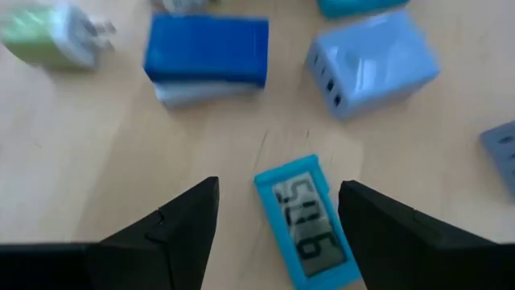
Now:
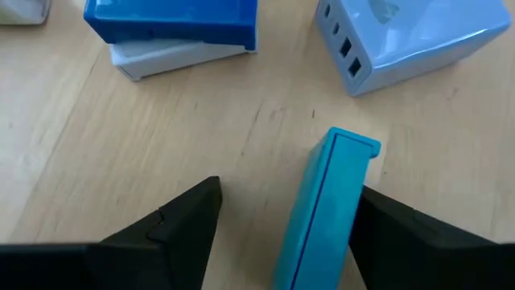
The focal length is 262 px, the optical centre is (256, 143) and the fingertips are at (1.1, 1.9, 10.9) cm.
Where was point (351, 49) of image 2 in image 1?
[334, 87]
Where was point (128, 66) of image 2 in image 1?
[169, 100]
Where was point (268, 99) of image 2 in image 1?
[274, 123]
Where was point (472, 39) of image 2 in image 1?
[417, 82]
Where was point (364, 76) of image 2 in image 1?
[344, 106]
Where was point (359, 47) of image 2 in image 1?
[339, 86]
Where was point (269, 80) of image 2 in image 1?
[274, 109]
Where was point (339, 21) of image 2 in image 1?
[324, 67]
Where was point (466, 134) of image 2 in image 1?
[418, 147]
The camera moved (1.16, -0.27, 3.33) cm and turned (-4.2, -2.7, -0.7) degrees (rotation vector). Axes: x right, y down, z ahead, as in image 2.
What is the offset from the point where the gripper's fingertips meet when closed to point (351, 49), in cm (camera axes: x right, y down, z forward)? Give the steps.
In image 1: (334, 87)
Lens distortion: small
With the camera's turn undone = (334, 87) rotated by (4.2, 2.7, 0.7) degrees = (350, 67)
Shift in y = 67 - 49 = 18 px
Pixels from centre = 67 - 143 = -76 px
Depth = (focal length × move down - pixels from centre × move ahead) / shift = (262 × (-0.27) - (-76) × 3.33) / 18 = (-70.74 - (-253.08)) / 18 = 182.34 / 18 = 10.1 cm
Right of the camera = (x - centre x) × depth / focal length = (351 - 256) × 10.1 / 262 = 3.7 cm
Down from the camera = (y - centre y) × depth / focal length = (49 - 143) × 10.1 / 262 = -3.6 cm
Offset = (right, down, depth) - fingertips = (3.7, -3.6, 10.1) - (1.1, 1.9, 10.9) = (2.6, -5.5, -0.8) cm
Between the fingers? no
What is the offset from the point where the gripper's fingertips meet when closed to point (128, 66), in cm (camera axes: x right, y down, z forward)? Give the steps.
In image 1: (169, 100)
Lens distortion: small
With the camera's turn undone = (169, 100) rotated by (4.2, 2.7, 0.7) degrees = (182, 80)
Shift in x = 182 - 128 = 54 px
Pixels from centre = 182 - 256 = -74 px
Depth = (focal length × move right - pixels from centre × move ahead) / shift = (262 × 1.16 - (-74) × 3.33) / 54 = (303.92 - (-246.42)) / 54 = 550.34 / 54 = 10.2 cm
Right of the camera = (x - centre x) × depth / focal length = (128 - 256) × 10.2 / 262 = -5.0 cm
Down from the camera = (y - centre y) × depth / focal length = (66 - 143) × 10.2 / 262 = -3.0 cm
Offset = (right, down, depth) - fingertips = (-5.0, -3.0, 10.2) - (1.1, 1.9, 10.9) = (-6.1, -4.9, -0.7) cm
Between the fingers? no
